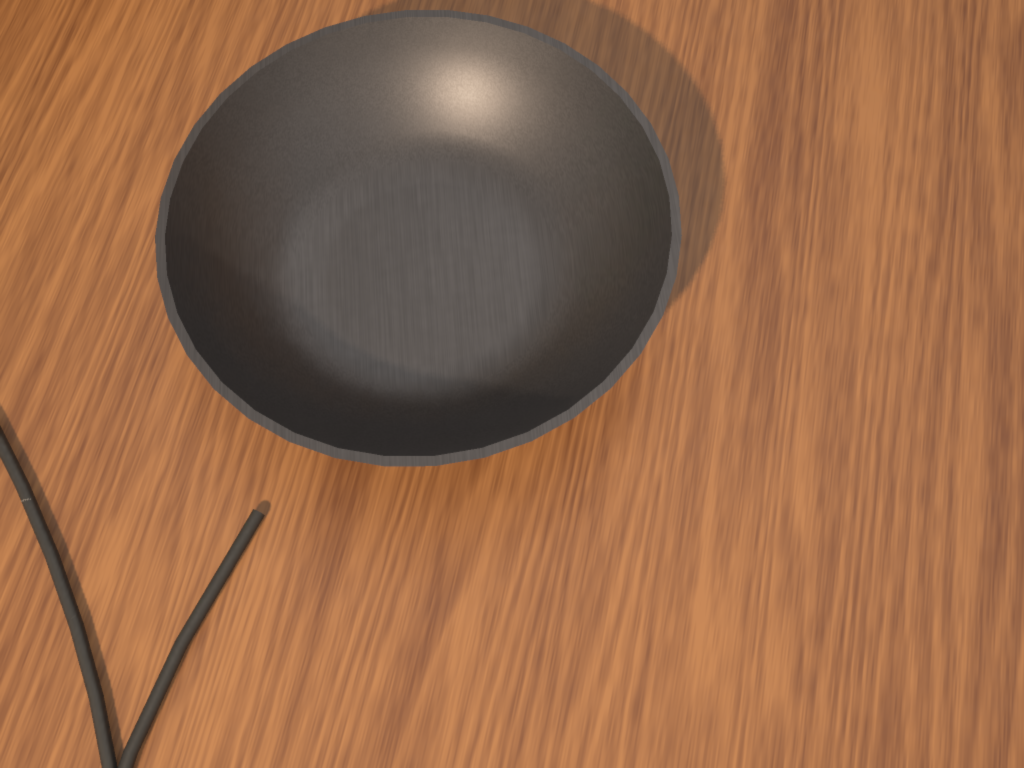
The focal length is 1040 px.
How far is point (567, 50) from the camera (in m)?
0.346
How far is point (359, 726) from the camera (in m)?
0.302
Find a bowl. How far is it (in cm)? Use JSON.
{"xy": [418, 238], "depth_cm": 35.9}
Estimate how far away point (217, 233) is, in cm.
33.9
